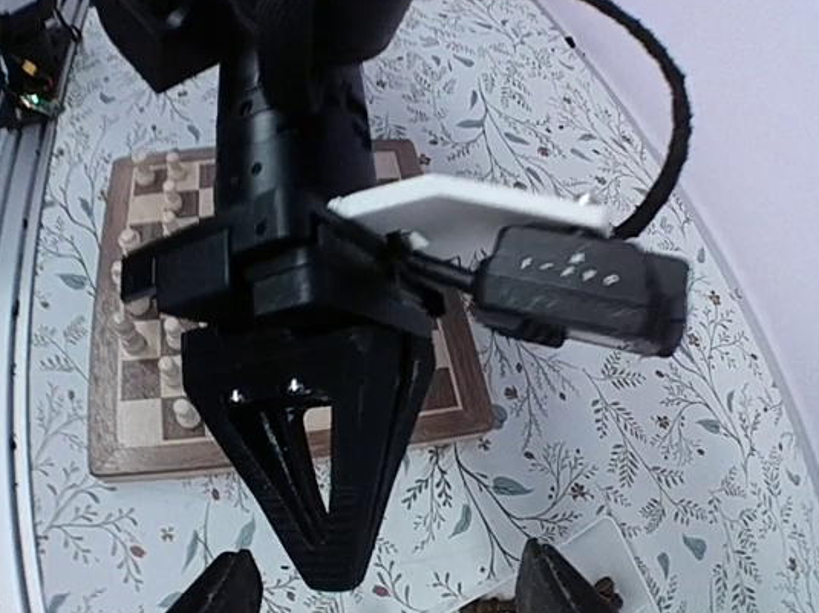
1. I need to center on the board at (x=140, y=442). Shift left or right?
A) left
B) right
A) left
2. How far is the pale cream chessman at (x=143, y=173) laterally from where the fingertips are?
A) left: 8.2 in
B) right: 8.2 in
A) left: 8.2 in
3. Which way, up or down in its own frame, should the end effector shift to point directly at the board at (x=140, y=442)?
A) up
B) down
B) down
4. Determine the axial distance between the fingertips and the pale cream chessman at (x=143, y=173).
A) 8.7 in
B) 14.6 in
B) 14.6 in
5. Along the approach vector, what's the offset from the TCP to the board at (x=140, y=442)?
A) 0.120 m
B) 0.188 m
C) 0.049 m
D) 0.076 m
B) 0.188 m
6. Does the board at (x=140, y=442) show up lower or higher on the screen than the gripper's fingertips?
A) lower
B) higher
B) higher
